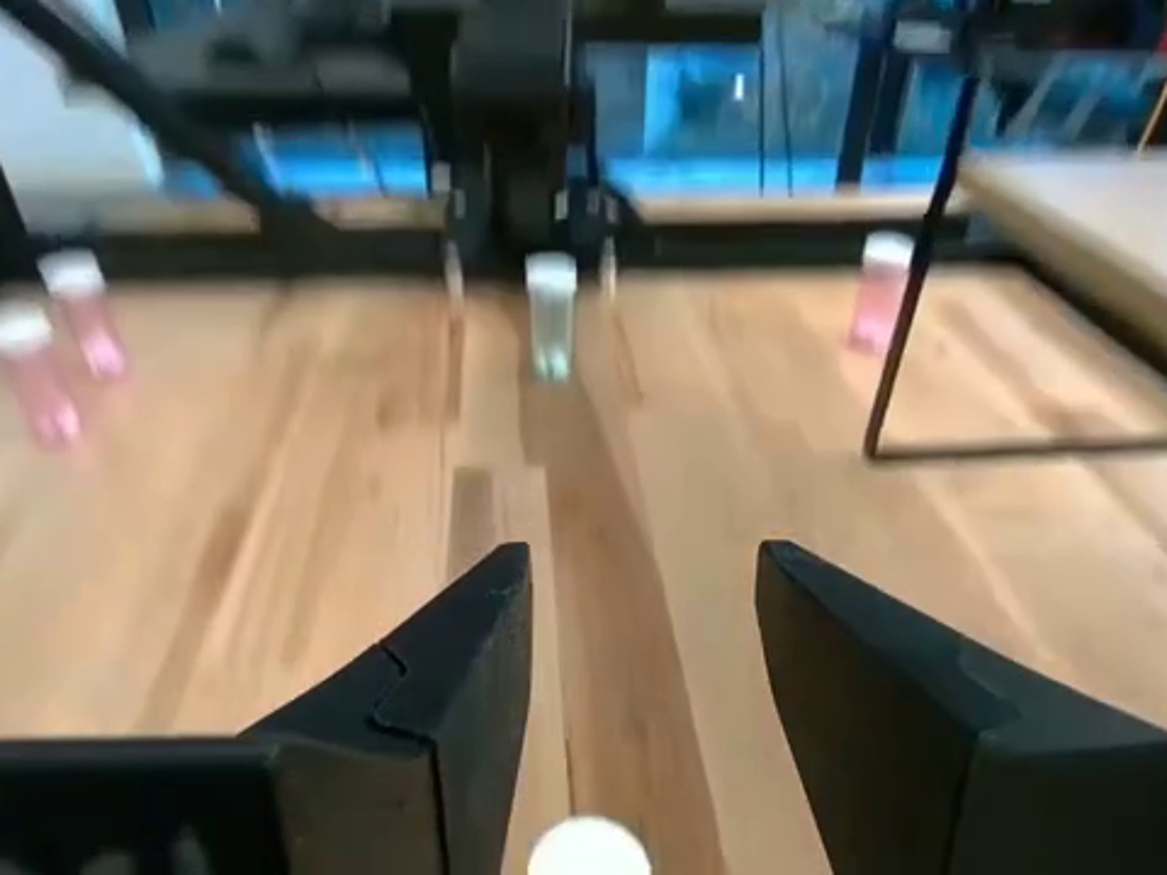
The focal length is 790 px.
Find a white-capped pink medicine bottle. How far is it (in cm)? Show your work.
Position in the image: (888, 246)
Edge pixels: (871, 352), (891, 232)
Apparent size = √((891 − 871)² + (352 − 232)²) = 122 px
Physical size ≈ 7.2 cm
Depth = focal length × physical size ÷ apparent size = 790 × 7.2 ÷ 122 = 46.6 cm
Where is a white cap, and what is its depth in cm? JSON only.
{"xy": [13, 324], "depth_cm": 36.2}
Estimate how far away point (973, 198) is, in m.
0.290
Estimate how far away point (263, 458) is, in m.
0.382
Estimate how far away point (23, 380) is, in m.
0.366
